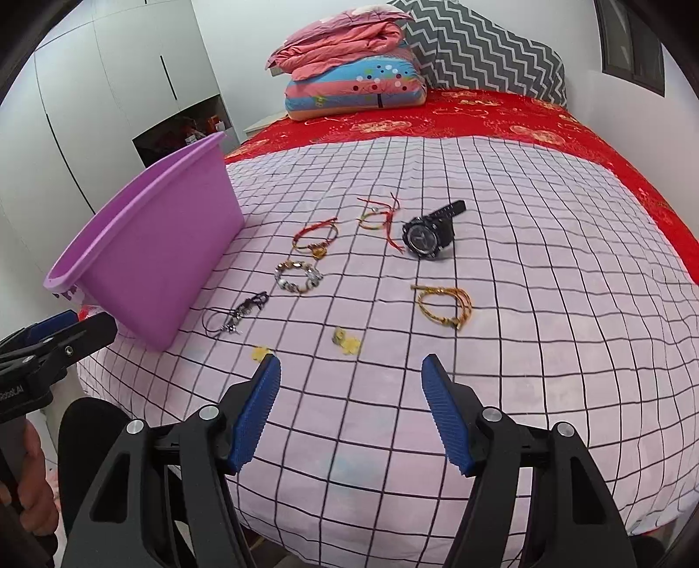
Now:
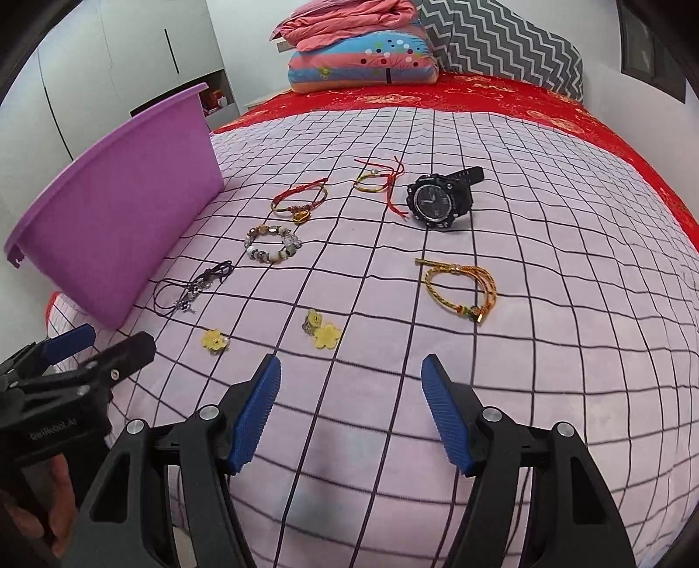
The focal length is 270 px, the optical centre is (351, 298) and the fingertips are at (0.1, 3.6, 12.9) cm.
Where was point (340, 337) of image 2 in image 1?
[359, 346]
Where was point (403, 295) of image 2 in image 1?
[403, 313]
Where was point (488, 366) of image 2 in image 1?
[465, 360]
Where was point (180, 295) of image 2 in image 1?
[224, 320]
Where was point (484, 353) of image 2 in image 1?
[462, 350]
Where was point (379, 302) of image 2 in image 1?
[386, 319]
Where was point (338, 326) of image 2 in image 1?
[358, 338]
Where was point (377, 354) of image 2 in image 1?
[386, 355]
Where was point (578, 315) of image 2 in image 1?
[539, 318]
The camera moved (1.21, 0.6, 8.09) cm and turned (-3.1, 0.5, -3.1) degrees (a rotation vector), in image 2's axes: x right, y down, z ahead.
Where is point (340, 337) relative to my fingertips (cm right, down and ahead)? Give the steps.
Match in image 1: (359, 346)
Lens distortion: too large to triangulate
Estimated depth ~ 19.2 cm
Right of the camera = (x - centre x) * depth / focal length = (340 - 351) * 19.2 / 270 = -0.8 cm
Down from the camera = (y - centre y) * depth / focal length = (337 - 298) * 19.2 / 270 = 2.8 cm
From the fingertips = (right, down, depth) - fingertips = (-0.8, 2.8, 19.2) - (0.1, 3.6, 12.9) = (-0.9, -0.8, 6.3) cm
Between the fingers? no
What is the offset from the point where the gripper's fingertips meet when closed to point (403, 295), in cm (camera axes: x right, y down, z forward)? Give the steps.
Match in image 1: (403, 313)
Lens distortion: small
With the camera's turn undone = (403, 313) rotated by (3.1, -0.5, 3.1) degrees = (400, 301)
Disparity in y = 301 - 295 = 6 px, too small to triangulate
Estimated depth ~ 20.7 cm
Right of the camera = (x - centre x) * depth / focal length = (403 - 351) * 20.7 / 270 = 4.0 cm
Down from the camera = (y - centre y) * depth / focal length = (295 - 298) * 20.7 / 270 = -0.2 cm
From the fingertips = (right, down, depth) - fingertips = (4.0, -0.2, 20.7) - (0.1, 3.6, 12.9) = (3.9, -3.8, 7.8) cm
Between the fingers? no
